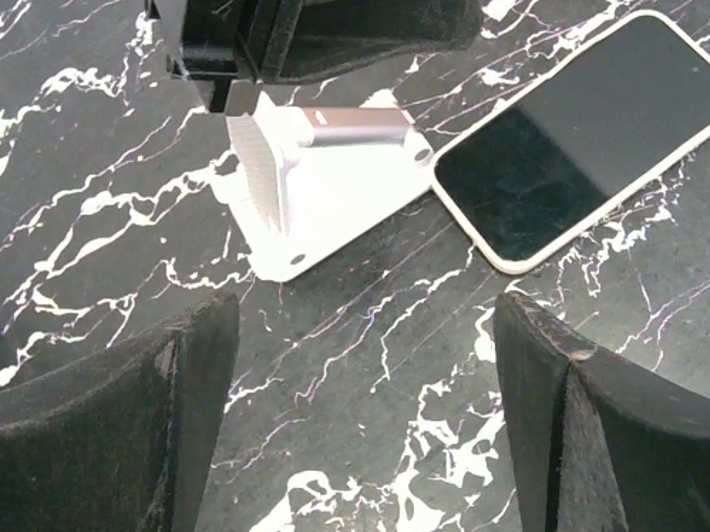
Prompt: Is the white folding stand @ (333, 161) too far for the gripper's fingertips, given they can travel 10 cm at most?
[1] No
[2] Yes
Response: 2

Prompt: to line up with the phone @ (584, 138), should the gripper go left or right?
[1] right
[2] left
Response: 1

